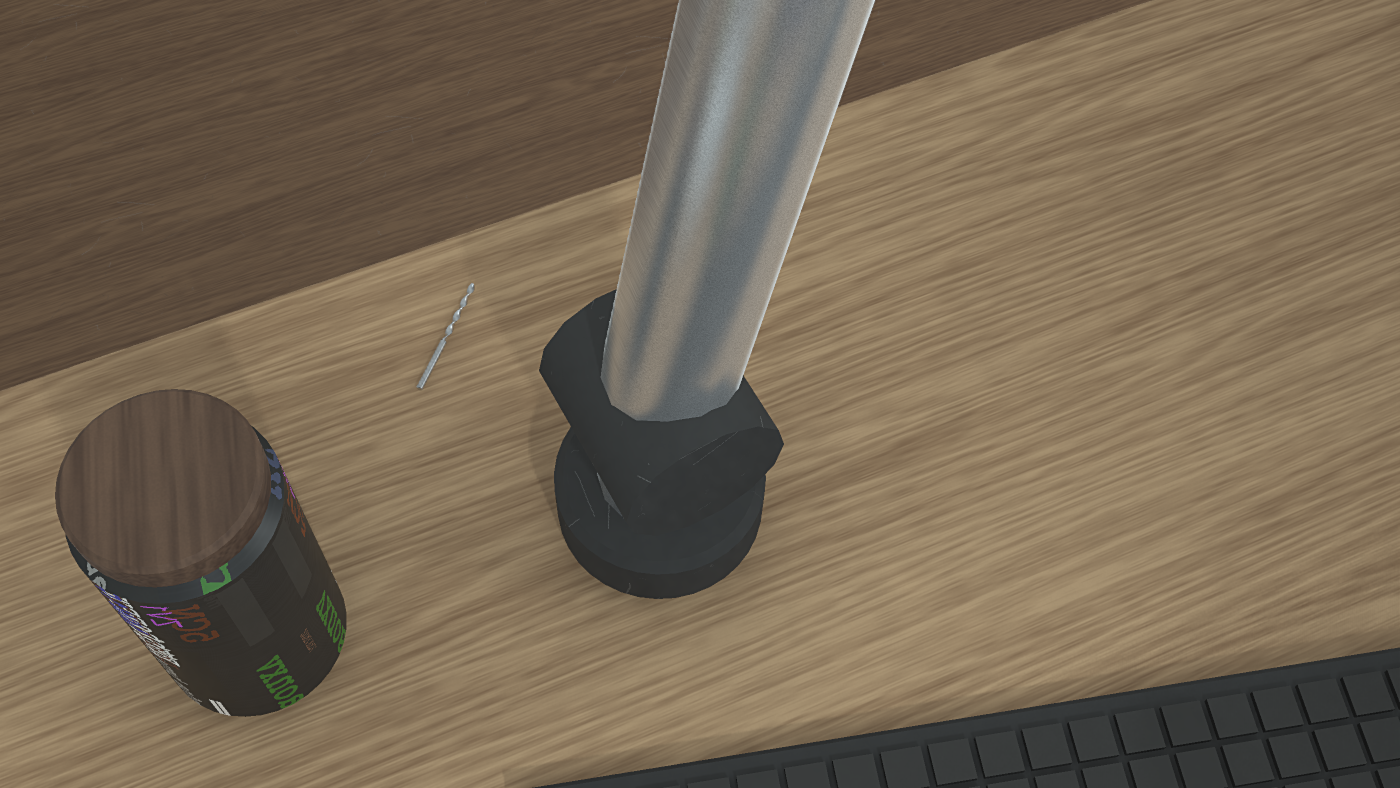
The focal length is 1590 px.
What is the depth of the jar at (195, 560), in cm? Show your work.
Real span ~ 7.3 cm
Opposite edges: (124, 620), (289, 483)
Span in pixels = sqrt((289 - 124)**2 + (620 - 483)**2) = 214 px
Distance = focal length * real span / span in pixels = 1590 * 7.3 / 214 = 54.2 cm
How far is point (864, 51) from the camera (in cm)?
200.6
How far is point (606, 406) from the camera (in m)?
0.577
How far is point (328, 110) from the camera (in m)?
1.942
